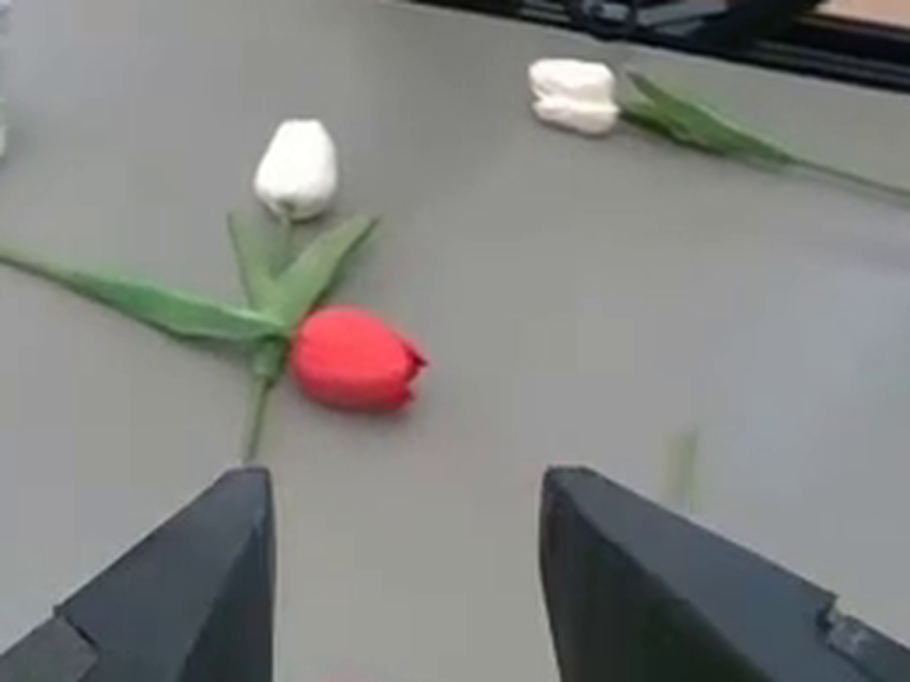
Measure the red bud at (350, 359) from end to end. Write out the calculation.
True size ≈ 4.5 cm
Edge pixels: (294, 337), (411, 384)
Size in the image = √((411 - 294)² + (384 - 337)²) = 126 px
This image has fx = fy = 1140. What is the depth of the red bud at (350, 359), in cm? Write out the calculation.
Distance = focal length · true size / size in the image = 1140 · 4.5 / 126 = 40.7 cm
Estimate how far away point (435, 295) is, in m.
0.462
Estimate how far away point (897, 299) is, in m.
0.495
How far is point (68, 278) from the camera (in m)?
0.443
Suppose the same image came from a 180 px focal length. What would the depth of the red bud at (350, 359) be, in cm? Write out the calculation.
Distance = focal length · true size / size in the image = 180 · 4.5 / 126 = 6.4 cm
